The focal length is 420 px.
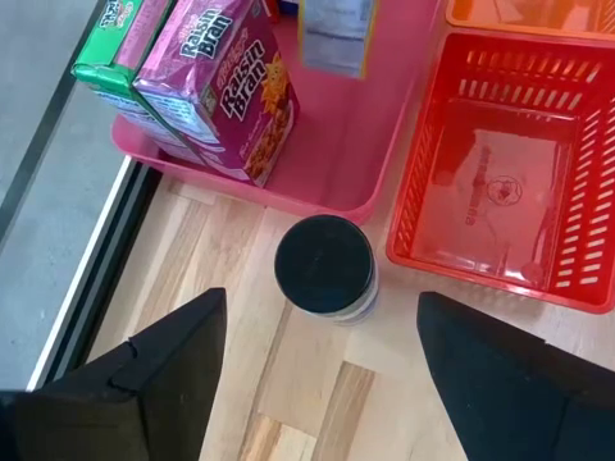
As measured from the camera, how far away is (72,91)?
4.671 ft

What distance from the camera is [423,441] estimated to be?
257 millimetres

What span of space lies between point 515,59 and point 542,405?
10.23 inches

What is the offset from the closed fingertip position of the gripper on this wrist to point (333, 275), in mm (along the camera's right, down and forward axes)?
(7, 0, 71)

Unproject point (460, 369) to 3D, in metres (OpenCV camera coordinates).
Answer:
(0.031, 0.029, 0.087)

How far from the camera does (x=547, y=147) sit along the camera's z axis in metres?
0.288

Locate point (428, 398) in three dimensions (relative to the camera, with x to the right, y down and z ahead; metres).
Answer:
(0.075, 0.106, 0.262)

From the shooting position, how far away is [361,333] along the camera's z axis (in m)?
0.279

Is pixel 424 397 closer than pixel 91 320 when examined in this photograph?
Yes

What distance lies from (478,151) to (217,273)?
206 millimetres

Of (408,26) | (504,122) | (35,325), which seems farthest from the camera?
(35,325)

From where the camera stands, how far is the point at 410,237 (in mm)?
281

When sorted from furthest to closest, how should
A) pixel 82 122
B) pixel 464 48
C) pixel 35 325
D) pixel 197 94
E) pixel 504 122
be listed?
pixel 82 122 > pixel 35 325 > pixel 504 122 > pixel 464 48 > pixel 197 94

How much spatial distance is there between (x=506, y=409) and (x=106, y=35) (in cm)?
24.7

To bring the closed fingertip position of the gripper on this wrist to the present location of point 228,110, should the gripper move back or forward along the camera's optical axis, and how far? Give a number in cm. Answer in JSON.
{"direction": "forward", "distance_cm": 12.2}

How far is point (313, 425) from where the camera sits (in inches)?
10.62

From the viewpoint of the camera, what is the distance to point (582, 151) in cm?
27.4

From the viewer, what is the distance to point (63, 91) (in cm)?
143.2

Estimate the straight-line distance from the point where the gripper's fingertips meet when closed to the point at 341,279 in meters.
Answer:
0.072

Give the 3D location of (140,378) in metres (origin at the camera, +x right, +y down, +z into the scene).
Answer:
(-0.025, 0.022, 0.060)

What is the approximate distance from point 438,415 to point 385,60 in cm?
25.8

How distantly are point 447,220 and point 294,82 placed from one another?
163 millimetres

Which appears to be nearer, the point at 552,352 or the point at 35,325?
the point at 552,352

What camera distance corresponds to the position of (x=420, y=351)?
27.0 cm

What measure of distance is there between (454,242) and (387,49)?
0.533ft

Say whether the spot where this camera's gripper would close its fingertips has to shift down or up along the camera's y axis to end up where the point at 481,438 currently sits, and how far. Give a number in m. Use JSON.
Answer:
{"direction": "down", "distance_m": 0.020}

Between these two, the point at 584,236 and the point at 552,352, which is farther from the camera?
the point at 584,236
